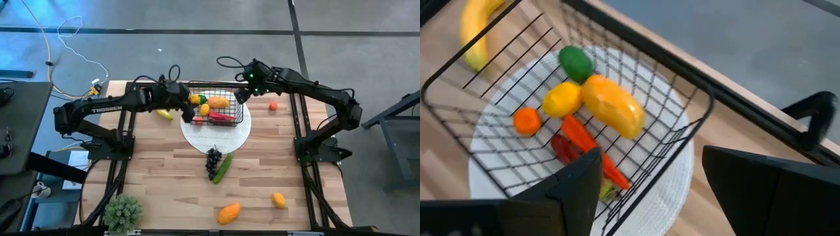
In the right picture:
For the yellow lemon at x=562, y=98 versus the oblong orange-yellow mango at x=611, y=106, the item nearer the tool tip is the oblong orange-yellow mango.
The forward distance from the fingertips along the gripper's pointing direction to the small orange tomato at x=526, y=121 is 8.5 in.
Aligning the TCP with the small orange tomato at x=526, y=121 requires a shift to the left.
